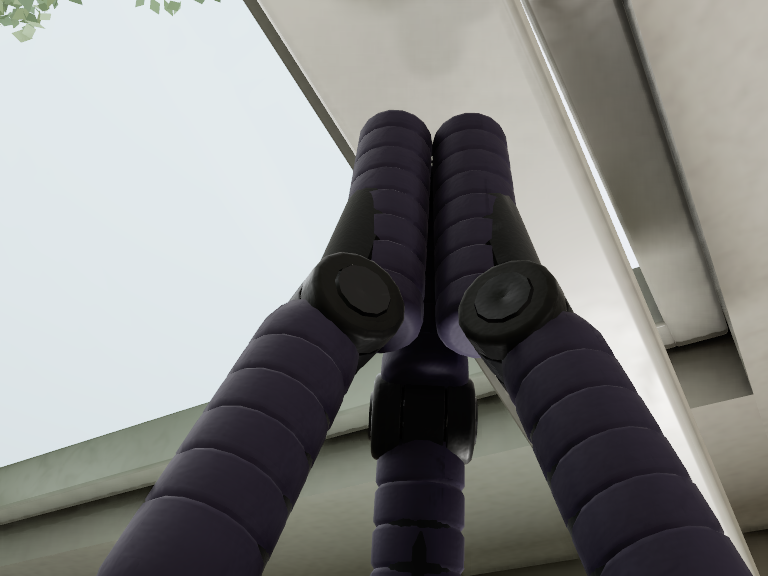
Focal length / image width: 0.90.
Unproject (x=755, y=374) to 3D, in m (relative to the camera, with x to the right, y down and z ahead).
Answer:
(0.255, 0.059, 0.477)

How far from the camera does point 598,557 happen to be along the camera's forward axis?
6.7 cm

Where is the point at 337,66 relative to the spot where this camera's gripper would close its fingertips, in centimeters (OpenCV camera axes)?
(-1.9, -3.2, 3.0)

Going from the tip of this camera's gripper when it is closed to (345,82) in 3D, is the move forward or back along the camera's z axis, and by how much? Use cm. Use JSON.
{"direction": "forward", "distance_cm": 3.2}

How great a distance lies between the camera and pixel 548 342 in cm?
8.4

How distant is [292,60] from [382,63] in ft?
0.074

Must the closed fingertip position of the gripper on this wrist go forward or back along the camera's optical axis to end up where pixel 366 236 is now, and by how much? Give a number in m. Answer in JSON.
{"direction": "back", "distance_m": 0.026}

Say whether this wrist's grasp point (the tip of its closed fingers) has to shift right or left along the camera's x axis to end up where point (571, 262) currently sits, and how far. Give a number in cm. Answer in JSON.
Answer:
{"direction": "right", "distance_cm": 4.2}

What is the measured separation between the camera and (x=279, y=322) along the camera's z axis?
0.086m

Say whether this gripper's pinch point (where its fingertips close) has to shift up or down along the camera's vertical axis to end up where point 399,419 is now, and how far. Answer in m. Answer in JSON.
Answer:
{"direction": "down", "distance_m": 0.038}

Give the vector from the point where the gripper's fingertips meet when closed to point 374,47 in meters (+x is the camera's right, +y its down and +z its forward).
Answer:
(-0.011, -0.035, 0.026)

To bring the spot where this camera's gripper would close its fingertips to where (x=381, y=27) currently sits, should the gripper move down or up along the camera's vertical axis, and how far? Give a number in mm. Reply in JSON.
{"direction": "up", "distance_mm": 39}

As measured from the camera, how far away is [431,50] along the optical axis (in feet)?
0.504

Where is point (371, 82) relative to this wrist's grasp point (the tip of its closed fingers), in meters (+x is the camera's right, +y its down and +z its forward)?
(-0.011, -0.029, 0.032)

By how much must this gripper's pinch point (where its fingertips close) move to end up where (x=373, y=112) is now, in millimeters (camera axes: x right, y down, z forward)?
(-11, -23, 36)

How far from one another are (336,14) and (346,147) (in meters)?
0.036

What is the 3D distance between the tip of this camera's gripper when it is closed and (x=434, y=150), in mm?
7

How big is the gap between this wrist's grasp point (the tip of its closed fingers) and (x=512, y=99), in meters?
0.044

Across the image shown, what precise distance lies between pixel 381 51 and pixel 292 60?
2.3 centimetres

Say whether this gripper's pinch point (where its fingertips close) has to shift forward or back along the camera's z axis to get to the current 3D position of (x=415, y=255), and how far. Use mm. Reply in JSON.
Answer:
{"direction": "back", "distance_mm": 25}
